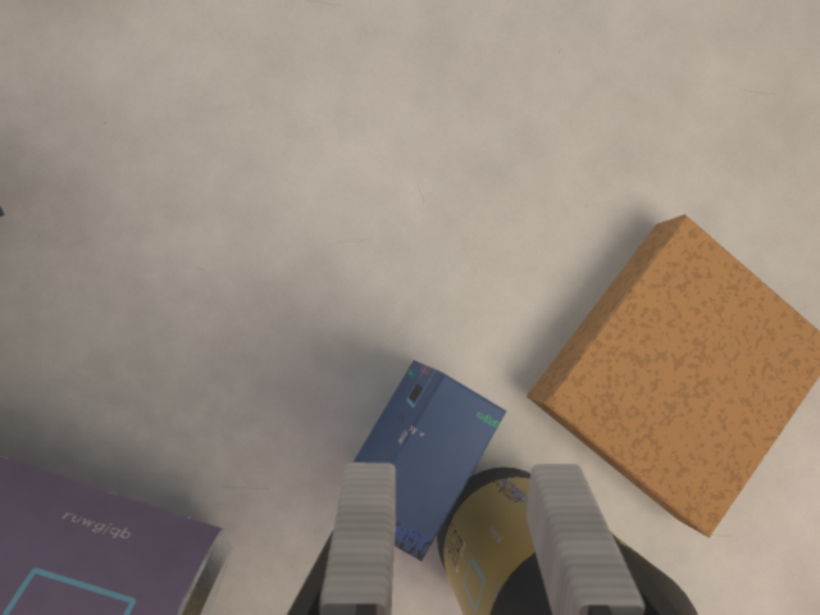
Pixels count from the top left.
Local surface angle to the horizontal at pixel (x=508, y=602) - 90 degrees
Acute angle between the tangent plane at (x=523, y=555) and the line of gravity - 1 degree
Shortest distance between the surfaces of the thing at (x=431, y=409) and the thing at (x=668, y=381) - 27 mm
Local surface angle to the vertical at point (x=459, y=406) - 90 degrees
